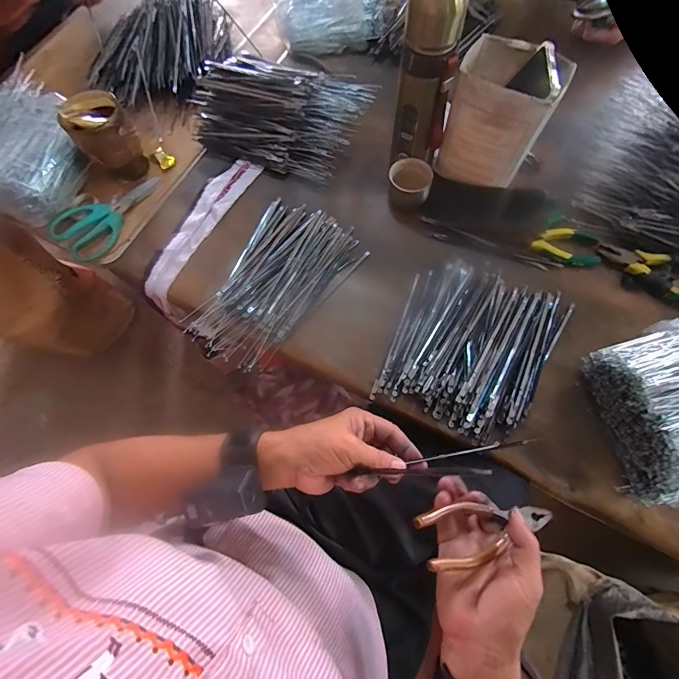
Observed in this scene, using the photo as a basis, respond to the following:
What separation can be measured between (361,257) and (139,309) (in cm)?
101.9

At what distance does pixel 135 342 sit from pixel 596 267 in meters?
1.262

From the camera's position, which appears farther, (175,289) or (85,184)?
(85,184)

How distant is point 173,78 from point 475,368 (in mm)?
732

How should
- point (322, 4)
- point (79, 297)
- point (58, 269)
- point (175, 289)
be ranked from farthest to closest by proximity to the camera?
point (79, 297) → point (58, 269) → point (322, 4) → point (175, 289)

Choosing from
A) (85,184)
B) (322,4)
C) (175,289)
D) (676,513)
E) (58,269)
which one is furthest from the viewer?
(58,269)

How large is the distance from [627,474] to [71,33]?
1249mm

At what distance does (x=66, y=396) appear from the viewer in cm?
116.1

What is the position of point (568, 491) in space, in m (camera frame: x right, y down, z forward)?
(0.269, 0.178, 0.418)

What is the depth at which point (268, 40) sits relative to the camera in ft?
2.506

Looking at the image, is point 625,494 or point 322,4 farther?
point 322,4

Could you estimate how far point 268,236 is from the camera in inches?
21.36

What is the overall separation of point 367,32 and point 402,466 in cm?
77.7

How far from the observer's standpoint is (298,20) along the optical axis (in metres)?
0.676

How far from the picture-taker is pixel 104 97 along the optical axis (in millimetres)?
551

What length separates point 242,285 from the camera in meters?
0.500

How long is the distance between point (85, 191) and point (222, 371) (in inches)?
25.81

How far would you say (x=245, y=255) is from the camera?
20.87 inches

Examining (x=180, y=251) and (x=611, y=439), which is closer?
(x=611, y=439)

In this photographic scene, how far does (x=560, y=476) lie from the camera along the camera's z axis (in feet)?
1.390

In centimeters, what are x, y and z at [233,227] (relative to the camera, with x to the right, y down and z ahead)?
(-17.0, -18.0, 57.0)

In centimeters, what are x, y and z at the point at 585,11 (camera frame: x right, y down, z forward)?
(41.8, -55.8, 60.5)

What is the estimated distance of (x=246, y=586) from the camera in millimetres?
288
